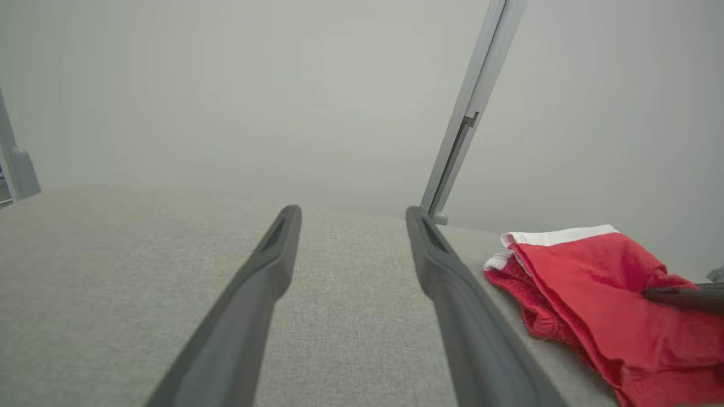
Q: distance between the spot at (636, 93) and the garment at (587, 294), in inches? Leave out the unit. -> 24.7
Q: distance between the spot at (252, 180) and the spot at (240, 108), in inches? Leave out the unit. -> 6.6
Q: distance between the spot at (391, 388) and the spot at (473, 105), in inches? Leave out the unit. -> 23.1
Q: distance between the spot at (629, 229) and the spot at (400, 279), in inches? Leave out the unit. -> 34.7
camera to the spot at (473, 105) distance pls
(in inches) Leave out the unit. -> 24.0
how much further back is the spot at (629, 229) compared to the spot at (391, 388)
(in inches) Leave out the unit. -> 23.1
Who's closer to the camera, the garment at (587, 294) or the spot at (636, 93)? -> garment at (587, 294)
